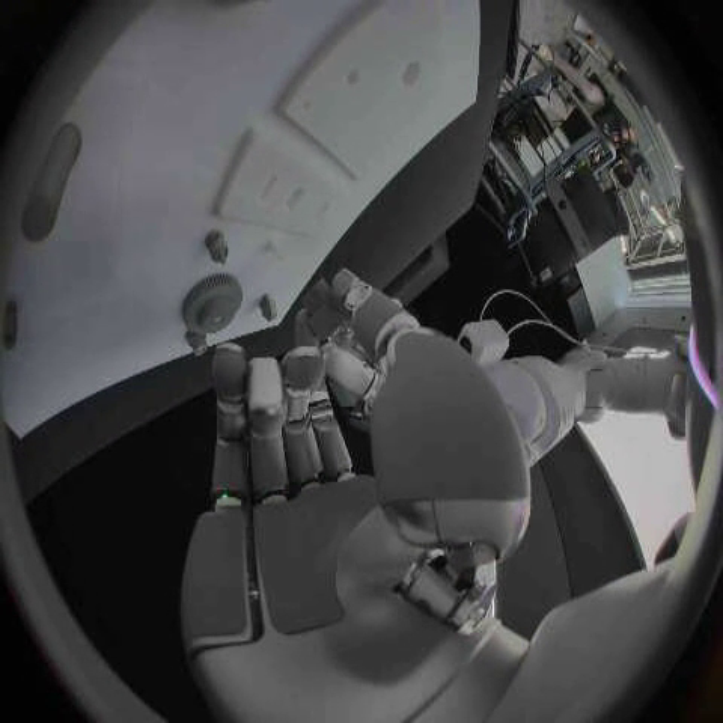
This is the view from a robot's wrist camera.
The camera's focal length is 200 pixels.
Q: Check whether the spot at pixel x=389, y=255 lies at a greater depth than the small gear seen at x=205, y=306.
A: Yes
